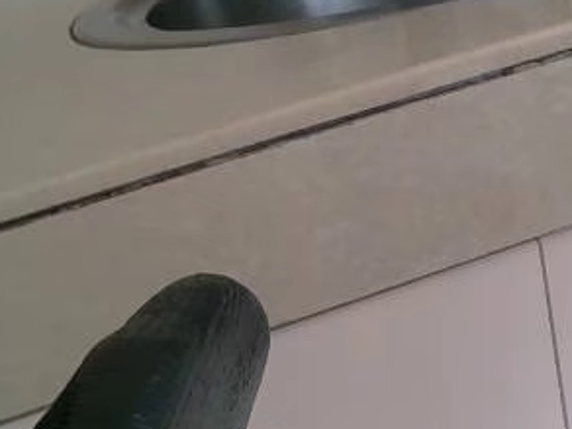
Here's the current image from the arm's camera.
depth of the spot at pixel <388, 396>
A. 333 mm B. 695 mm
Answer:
A
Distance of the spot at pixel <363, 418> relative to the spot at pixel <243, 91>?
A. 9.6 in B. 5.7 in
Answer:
B
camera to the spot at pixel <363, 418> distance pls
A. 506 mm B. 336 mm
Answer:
B
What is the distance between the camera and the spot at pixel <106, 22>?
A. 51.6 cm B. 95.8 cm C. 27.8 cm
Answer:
A
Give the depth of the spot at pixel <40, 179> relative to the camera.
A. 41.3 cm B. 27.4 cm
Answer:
B
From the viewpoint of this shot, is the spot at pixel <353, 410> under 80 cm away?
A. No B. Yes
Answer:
B
